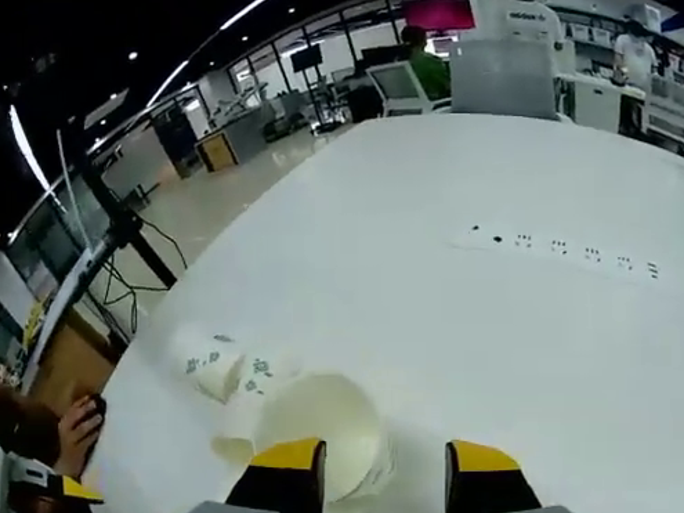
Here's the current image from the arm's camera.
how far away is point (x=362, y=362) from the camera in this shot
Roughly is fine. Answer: Looks like 24 cm.
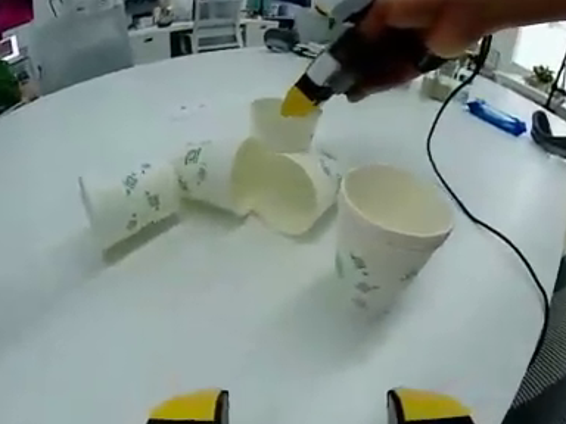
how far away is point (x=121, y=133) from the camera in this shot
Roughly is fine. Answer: Looks like 45 cm.
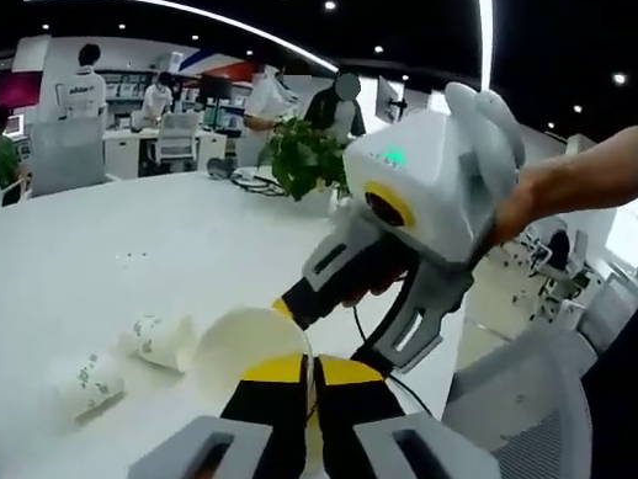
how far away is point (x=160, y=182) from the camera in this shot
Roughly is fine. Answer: Looks like 88 cm.
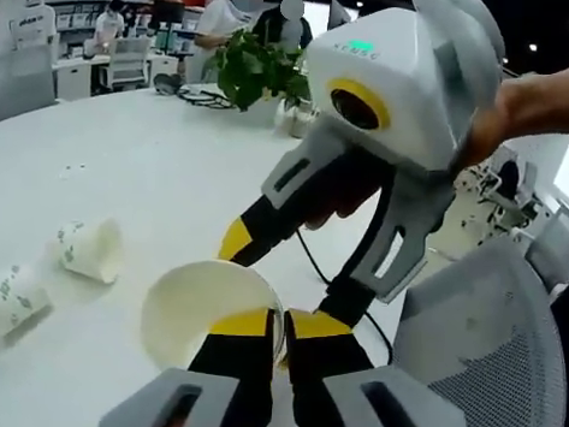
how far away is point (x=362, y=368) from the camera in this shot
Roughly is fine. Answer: Looks like 6 cm.
